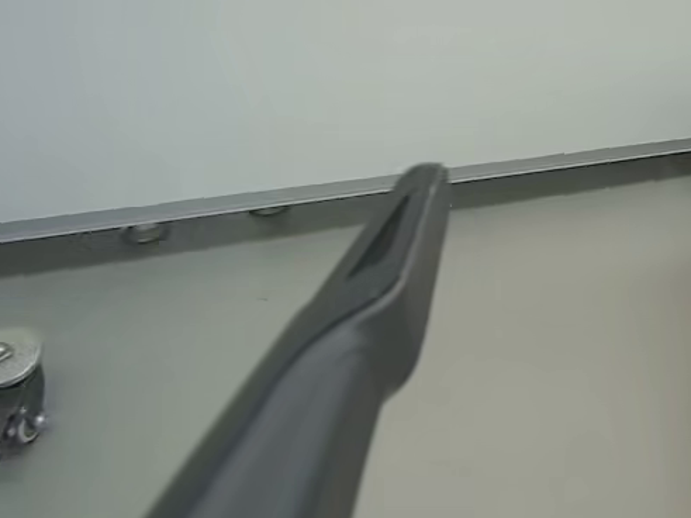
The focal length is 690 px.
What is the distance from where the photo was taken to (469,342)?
617mm

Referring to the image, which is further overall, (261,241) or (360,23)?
(261,241)

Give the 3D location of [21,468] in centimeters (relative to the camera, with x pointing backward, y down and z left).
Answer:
(-57.5, 14.0, 21.3)

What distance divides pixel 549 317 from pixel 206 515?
59.7 cm

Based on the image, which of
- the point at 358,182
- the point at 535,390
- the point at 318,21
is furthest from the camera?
the point at 358,182

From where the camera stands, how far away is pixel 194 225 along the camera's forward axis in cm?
72.7

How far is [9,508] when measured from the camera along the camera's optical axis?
55.5cm

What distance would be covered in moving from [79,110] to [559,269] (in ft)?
1.397

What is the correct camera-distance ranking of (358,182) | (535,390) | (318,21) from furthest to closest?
(358,182), (535,390), (318,21)

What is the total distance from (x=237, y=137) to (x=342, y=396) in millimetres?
535

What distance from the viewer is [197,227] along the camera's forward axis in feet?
2.386

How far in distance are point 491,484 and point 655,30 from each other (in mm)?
417

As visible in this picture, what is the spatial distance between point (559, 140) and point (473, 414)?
0.275 metres

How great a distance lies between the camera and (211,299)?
667 millimetres

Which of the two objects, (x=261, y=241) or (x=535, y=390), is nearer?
(x=535, y=390)

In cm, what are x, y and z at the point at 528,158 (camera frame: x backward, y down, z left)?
(-66.5, -9.8, -17.7)

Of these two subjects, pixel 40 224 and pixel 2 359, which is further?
pixel 40 224

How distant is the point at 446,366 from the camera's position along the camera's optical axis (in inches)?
23.75

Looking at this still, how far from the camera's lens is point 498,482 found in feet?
1.753

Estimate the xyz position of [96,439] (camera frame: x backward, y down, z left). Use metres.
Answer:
(-0.585, 0.126, 0.169)

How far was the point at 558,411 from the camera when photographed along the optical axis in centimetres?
56.6

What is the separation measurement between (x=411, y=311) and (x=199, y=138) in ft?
1.720

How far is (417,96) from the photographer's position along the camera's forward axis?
0.588 metres
